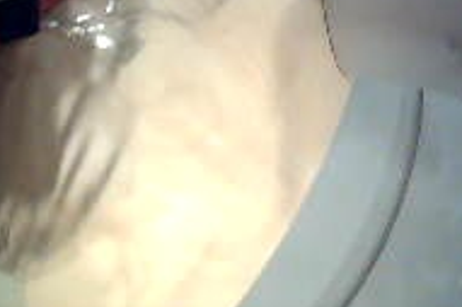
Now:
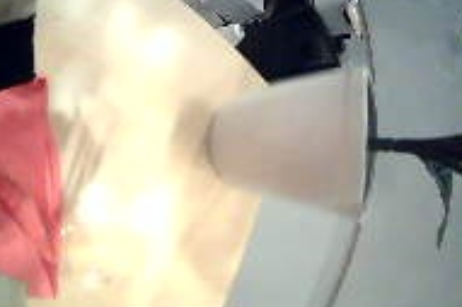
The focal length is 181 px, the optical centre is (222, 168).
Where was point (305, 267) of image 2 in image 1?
[336, 237]
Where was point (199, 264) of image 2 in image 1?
[286, 141]
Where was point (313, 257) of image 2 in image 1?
[347, 227]
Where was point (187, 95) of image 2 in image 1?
out of view
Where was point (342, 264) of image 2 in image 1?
[378, 239]
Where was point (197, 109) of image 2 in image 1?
out of view
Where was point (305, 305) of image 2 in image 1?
[329, 284]
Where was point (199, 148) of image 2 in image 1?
out of view
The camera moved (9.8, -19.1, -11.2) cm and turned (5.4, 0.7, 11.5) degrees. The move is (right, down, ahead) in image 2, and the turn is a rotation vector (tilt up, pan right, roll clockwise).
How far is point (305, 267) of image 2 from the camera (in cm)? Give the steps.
Same point in image 1: (336, 237)
Lens distortion: too large to triangulate
Estimated depth ≈ 63.4 cm
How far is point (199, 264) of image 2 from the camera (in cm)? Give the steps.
Same point in image 1: (286, 141)
Lens distortion: too large to triangulate
Estimated depth ≈ 29.3 cm
